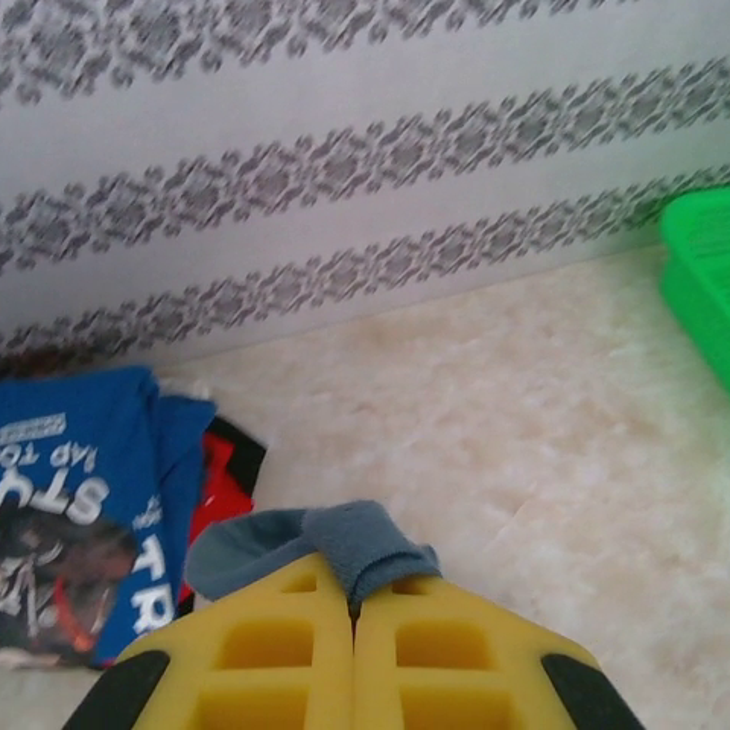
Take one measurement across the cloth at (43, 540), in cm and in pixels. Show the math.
Actual size ≈ 19.9 cm
Edges: (34, 383), (51, 664)
Size in the image = √((51 - 34)² + (664 - 383)²) = 282 px
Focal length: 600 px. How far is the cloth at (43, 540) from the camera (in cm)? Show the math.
Distance = focal length · actual size / size in the image = 600 · 19.9 / 282 = 42.3 cm
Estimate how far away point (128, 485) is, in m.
0.415
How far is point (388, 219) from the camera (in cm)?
57.1
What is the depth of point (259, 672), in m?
0.060
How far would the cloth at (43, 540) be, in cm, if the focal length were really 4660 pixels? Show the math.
Distance = focal length · actual size / size in the image = 4660 · 19.9 / 282 = 328.8 cm
